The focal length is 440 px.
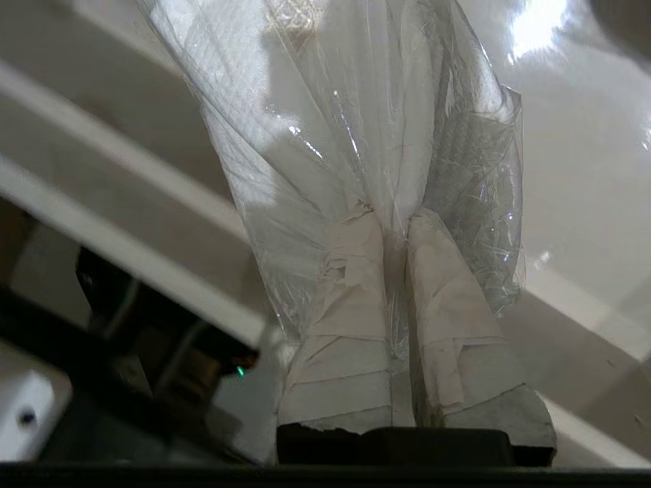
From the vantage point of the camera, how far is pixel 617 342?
1.215 feet

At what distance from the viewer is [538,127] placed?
31.6cm

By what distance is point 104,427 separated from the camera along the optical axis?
0.887 ft

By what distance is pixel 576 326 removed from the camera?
0.373m

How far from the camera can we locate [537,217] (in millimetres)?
344

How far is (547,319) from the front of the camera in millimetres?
373

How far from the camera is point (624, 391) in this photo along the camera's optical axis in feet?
1.080

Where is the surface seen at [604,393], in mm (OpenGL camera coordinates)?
(218, -117, -322)

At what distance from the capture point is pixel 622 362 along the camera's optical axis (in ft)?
1.164

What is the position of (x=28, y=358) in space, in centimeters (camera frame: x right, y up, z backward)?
(-17.3, -6.7, -26.3)

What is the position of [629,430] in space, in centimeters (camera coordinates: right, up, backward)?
(22.2, -13.6, -29.9)

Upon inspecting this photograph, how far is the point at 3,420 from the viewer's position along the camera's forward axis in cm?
24.9
